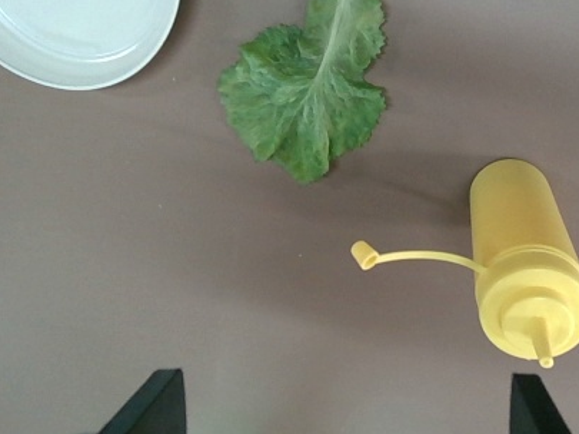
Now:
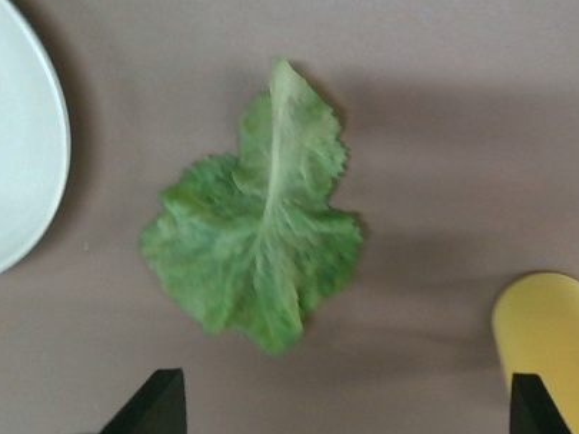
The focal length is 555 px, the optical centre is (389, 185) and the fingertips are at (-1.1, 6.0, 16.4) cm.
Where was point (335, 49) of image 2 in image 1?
out of view
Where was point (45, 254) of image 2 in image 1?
[142, 79]
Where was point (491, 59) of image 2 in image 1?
out of view
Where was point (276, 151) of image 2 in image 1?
[334, 28]
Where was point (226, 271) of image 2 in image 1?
[279, 115]
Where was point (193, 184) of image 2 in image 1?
[265, 44]
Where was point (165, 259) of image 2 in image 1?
[233, 99]
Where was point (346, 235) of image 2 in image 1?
[374, 103]
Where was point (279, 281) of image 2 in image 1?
[318, 128]
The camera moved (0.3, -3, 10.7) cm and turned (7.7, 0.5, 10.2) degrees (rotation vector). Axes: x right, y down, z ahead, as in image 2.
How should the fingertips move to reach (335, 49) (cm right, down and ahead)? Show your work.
Match in image 1: out of view, so can't triangulate
Depth by eye ~ 30.0 cm
Right of the camera = (x - centre x) * depth / focal length = (335 - 389) * 30.0 / 555 = -2.9 cm
Down from the camera = (y - centre y) * depth / focal length = (49 - 185) * 30.0 / 555 = -7.4 cm
Offset = (right, down, depth) - fingertips = (-2.9, -7.4, 30.0) - (-1.1, 6.0, 16.4) = (-1.8, -13.4, 13.6) cm
Between the fingers? no
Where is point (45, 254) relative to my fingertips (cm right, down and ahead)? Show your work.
Match in image 1: (142, 79)
Lens distortion: small
With the camera's turn undone = (142, 79) rotated by (-7.7, -0.5, -10.2) degrees = (131, 199)
Shift in x = 131 - 45 = 86 px
Pixels from centre = 131 - 389 = -258 px
Depth = (focal length * move right - pixels from centre * move ahead) / shift = (555 * 0.3 - (-258) * 10.7) / 86 = (166.5 - (-2760.6)) / 86 = 2927.1 / 86 = 34.0 cm
Right of the camera ~ -21.3 cm
Down from the camera ~ 4.3 cm
Offset = (right, down, depth) - fingertips = (-21.3, 4.3, 34.0) - (-1.1, 6.0, 16.4) = (-20.2, -1.7, 17.6) cm
Between the fingers? no
